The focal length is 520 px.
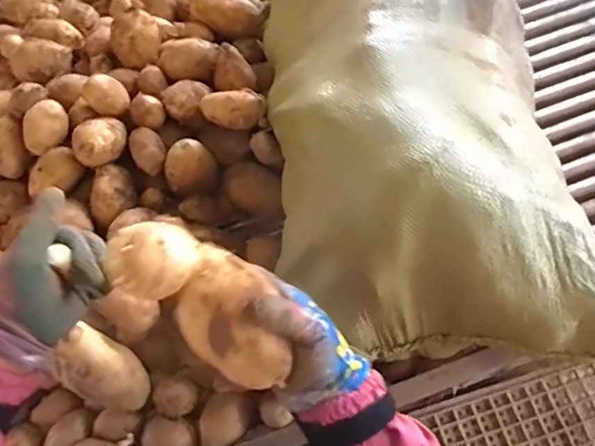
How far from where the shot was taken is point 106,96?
2.309ft

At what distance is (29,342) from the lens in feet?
1.42

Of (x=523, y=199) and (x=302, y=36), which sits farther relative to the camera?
(x=302, y=36)

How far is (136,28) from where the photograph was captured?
0.76 m

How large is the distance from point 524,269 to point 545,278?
0.087ft

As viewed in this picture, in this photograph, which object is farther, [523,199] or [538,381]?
[538,381]

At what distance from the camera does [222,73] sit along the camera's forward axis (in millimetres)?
765

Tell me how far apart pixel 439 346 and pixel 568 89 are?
530mm

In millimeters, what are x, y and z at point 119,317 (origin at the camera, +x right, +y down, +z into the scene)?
(-201, 106, 589)

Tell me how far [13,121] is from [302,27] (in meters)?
0.41

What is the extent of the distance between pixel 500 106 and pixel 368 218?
204 mm

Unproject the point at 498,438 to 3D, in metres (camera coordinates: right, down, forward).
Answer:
(0.441, 0.475, 1.151)

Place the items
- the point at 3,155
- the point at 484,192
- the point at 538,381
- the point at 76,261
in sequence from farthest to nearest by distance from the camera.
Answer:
the point at 538,381 → the point at 3,155 → the point at 484,192 → the point at 76,261

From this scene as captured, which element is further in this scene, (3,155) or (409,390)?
(3,155)

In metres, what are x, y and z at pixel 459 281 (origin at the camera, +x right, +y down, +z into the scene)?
(0.165, 0.060, 0.532)

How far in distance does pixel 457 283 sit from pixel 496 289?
0.04 metres

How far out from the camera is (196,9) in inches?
32.40

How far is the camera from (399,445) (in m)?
0.40

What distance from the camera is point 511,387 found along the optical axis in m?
1.20

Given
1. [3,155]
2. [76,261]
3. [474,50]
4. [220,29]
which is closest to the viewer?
[76,261]

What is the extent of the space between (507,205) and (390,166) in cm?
12.5

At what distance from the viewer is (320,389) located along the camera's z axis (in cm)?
41.5

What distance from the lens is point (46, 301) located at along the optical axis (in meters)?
0.44
